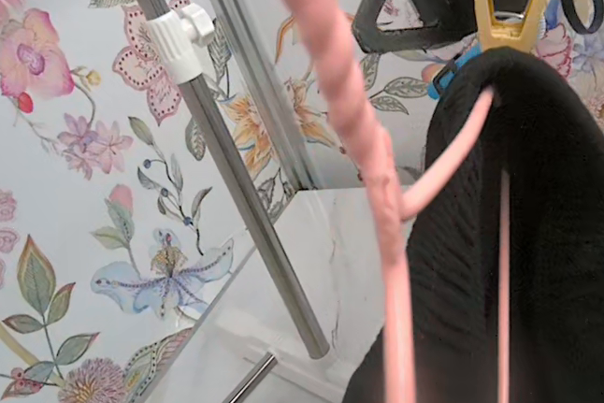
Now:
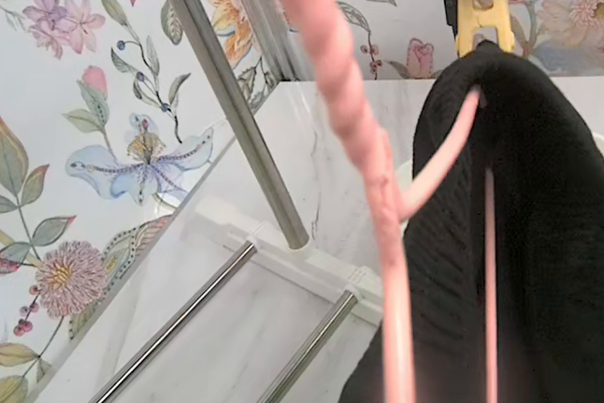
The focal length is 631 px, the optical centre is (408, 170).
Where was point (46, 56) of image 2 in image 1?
[76, 178]
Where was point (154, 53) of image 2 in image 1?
[178, 170]
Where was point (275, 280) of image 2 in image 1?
[296, 392]
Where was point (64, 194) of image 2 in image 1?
[89, 310]
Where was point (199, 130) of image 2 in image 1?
[220, 242]
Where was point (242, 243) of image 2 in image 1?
[263, 355]
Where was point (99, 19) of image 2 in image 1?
[127, 140]
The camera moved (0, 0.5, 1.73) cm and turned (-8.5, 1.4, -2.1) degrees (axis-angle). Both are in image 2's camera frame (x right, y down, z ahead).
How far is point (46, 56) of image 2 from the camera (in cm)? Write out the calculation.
Same point in image 1: (76, 178)
Lens distortion: small, but non-square pixels can throw off triangulation
Depth by eye ≈ 72.5 cm
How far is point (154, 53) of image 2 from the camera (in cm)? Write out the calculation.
Same point in image 1: (178, 170)
Lens distortion: small, but non-square pixels can throw off triangulation
Depth by eye ≈ 86.9 cm
